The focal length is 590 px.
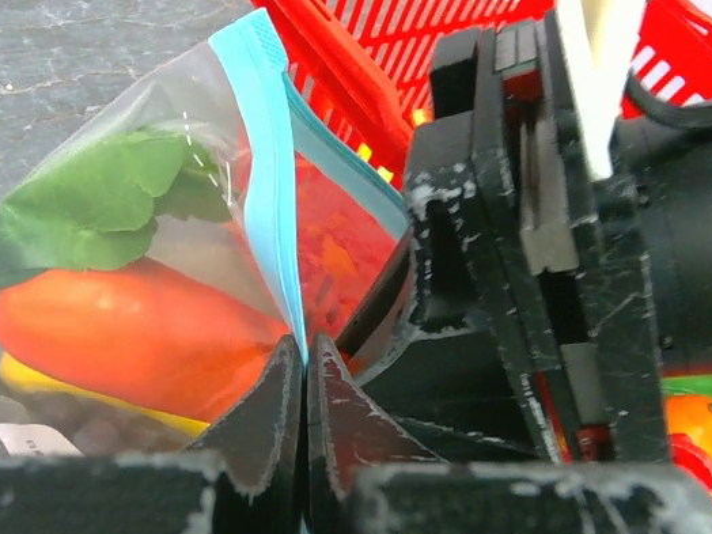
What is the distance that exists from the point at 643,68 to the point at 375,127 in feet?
0.993

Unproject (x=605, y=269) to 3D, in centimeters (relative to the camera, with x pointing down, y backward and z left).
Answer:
(0.0, -9.1, -3.7)

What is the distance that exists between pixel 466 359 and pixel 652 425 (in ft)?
0.122

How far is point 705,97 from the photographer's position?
0.431 meters

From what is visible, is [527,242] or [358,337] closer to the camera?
[527,242]

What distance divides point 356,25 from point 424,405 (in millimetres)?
297

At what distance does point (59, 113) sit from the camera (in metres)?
0.467

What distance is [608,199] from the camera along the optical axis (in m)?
0.087

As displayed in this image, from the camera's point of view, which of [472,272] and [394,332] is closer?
[472,272]

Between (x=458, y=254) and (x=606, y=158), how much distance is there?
2.9 cm

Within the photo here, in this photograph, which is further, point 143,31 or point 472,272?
point 143,31

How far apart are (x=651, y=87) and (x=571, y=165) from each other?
42.7 centimetres

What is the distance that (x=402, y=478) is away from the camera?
33 mm

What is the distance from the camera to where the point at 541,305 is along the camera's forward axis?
103 millimetres

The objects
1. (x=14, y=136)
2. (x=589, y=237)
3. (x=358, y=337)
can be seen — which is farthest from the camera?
(x=14, y=136)

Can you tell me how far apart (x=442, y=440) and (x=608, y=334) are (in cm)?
6.2

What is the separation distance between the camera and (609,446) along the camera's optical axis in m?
0.125

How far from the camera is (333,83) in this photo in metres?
0.263

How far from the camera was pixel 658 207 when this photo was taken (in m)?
0.110

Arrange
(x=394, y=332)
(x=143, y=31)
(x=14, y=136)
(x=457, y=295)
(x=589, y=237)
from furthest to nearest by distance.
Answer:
(x=143, y=31), (x=14, y=136), (x=394, y=332), (x=457, y=295), (x=589, y=237)

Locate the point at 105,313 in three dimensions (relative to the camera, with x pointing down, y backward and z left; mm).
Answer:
(12, -151, 67)

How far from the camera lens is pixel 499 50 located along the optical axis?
4.75 inches

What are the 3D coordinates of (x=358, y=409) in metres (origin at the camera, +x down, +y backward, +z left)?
(0.023, -0.095, 0.000)
